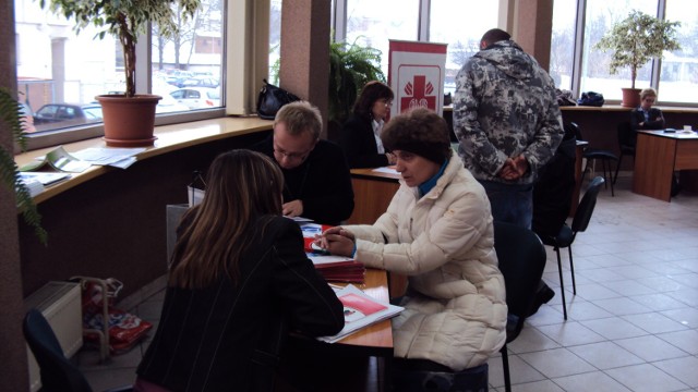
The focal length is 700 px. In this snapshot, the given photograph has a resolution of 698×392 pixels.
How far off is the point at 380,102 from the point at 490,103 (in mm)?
1705

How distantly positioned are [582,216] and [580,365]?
1.03m

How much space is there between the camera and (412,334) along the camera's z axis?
220 centimetres

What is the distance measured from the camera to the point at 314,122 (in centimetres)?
297

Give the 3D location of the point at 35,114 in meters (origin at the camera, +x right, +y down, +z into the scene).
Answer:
(-1.56, -0.40, 3.46)

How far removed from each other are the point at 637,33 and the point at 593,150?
1672 millimetres

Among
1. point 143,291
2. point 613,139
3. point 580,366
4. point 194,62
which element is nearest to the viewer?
point 580,366

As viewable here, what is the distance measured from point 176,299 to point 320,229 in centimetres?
104

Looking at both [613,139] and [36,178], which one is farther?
[613,139]

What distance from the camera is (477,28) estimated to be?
9.21 m

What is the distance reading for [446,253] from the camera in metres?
2.25

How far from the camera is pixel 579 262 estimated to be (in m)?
5.43

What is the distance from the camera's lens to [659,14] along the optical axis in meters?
10.3

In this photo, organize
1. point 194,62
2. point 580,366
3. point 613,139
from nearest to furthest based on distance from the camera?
point 580,366, point 194,62, point 613,139

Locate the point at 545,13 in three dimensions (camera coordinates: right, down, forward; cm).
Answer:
(229, -212, 809)

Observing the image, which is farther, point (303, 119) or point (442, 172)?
point (303, 119)

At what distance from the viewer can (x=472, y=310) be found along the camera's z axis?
7.27 feet

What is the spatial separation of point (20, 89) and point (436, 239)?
229 centimetres

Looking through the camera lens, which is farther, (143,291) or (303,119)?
(143,291)

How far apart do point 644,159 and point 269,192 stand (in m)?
7.86

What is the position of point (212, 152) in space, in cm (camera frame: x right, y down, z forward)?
(-97, -31, 493)

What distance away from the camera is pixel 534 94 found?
3.53 meters

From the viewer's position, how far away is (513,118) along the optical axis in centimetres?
348
